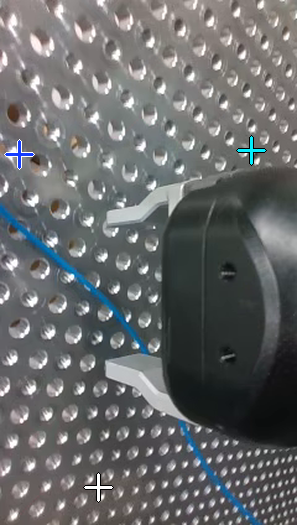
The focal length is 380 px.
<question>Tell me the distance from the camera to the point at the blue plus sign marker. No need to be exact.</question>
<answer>15 cm</answer>
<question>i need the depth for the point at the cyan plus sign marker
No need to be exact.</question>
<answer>23 cm</answer>
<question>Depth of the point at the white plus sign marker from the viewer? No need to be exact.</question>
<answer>23 cm</answer>
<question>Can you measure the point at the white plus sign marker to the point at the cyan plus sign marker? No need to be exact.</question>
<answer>22 cm</answer>
